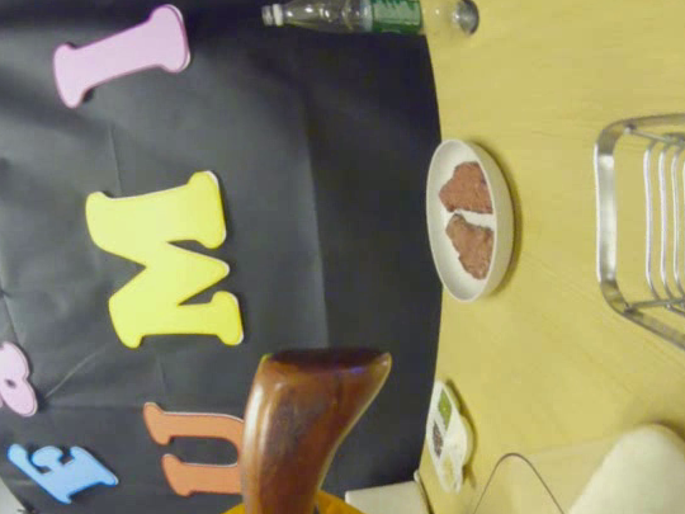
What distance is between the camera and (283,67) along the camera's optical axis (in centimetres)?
63.5

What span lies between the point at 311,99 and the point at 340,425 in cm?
66.9

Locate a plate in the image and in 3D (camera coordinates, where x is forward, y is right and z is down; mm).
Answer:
(471, 218), at (506, 165, -60)

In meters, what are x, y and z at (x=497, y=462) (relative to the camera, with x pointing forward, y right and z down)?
(0.445, 0.217, 0.289)

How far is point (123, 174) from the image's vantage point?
0.673 meters

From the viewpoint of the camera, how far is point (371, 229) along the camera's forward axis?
703mm

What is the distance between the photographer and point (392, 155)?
2.230 feet

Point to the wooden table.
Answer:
[582,31]

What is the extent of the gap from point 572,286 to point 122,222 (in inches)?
28.74

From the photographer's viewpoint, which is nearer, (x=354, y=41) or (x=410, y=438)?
(x=354, y=41)

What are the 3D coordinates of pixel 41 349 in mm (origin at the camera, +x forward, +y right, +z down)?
(740, -699, 215)

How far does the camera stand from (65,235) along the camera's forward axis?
2.295ft

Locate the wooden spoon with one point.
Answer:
[305, 424]

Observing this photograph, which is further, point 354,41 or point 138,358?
point 138,358

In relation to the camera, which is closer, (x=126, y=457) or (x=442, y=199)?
(x=442, y=199)

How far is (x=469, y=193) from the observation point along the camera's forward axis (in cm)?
48.1

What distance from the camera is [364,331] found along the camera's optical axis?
738 millimetres

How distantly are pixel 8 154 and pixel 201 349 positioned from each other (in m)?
0.661

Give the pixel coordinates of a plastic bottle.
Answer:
(367, 10)

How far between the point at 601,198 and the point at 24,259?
988 millimetres

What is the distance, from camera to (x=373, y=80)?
65.1 cm
